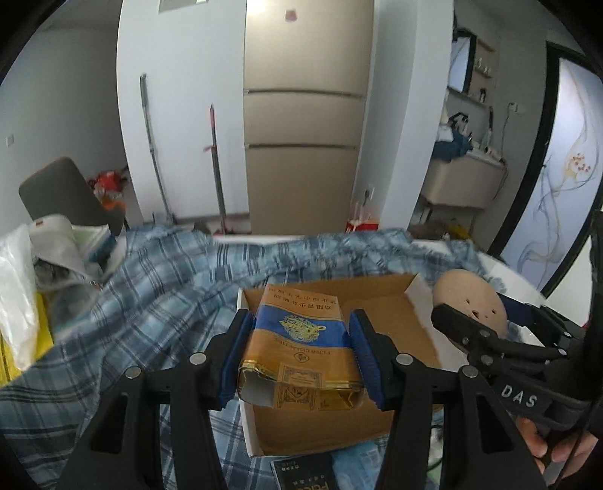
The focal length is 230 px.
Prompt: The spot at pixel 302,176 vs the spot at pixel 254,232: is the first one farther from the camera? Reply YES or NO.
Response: NO.

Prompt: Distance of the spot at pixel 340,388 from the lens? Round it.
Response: Roughly 3 inches from the viewpoint.

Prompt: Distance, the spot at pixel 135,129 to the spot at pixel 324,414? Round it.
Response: ~68 inches

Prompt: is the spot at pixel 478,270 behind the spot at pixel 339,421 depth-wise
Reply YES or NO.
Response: YES.

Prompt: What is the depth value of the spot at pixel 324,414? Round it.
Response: Roughly 7 inches.

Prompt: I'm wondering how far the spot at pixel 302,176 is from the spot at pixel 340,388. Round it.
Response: Around 41 inches.

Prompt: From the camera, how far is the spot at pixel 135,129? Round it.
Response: It's roughly 42 inches from the lens.

